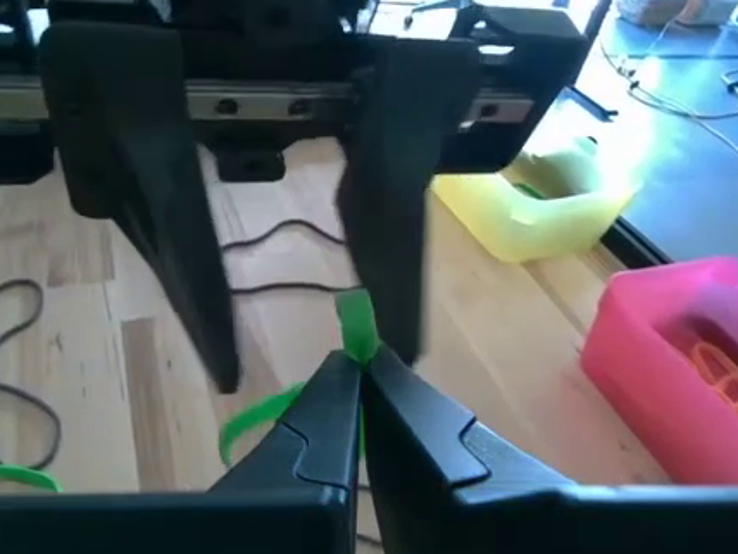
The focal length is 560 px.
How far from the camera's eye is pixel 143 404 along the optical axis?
302mm

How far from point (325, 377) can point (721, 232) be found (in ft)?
8.623

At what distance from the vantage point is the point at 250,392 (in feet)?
1.063

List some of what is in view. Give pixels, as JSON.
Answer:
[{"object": "green rubber band", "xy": [352, 333]}]

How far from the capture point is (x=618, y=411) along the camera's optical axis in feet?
1.213

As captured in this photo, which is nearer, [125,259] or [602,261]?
[125,259]

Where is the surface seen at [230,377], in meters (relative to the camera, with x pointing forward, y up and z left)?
(0.106, -0.019, 0.027)

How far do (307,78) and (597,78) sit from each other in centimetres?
365.7

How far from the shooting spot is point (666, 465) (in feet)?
1.123

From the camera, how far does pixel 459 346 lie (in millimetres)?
387

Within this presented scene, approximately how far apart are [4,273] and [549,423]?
1.195 ft

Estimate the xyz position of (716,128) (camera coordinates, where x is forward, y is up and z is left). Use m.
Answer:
(3.097, 0.774, -1.799)

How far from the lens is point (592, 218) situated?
0.446 meters

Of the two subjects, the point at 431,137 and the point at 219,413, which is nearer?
the point at 431,137

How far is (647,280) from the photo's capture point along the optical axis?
0.380 meters

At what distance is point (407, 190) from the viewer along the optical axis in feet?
0.438

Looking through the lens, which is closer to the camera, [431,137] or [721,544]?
[721,544]

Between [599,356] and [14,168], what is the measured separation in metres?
0.346
